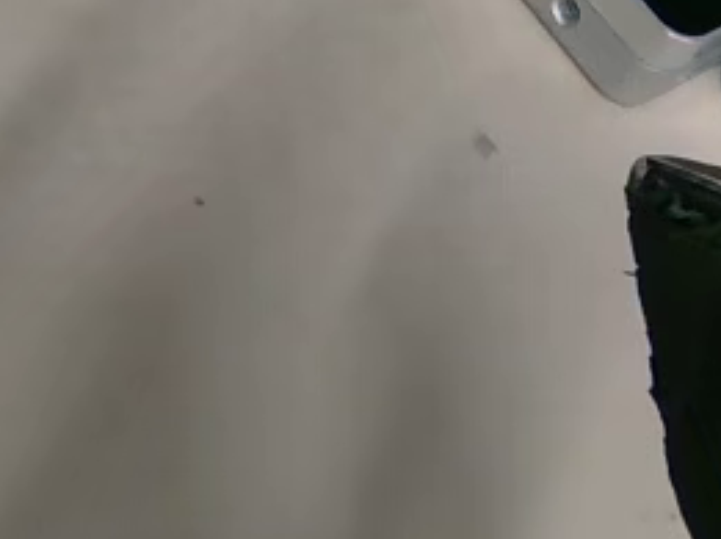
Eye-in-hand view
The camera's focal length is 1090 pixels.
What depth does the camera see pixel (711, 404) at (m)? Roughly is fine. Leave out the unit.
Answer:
0.09
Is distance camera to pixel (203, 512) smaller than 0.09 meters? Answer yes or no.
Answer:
no
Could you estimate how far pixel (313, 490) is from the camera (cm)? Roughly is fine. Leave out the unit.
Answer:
17
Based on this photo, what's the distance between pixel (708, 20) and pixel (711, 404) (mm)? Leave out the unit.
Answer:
128
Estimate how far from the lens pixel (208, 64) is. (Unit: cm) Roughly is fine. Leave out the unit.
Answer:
20
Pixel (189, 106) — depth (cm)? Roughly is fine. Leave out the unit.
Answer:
19
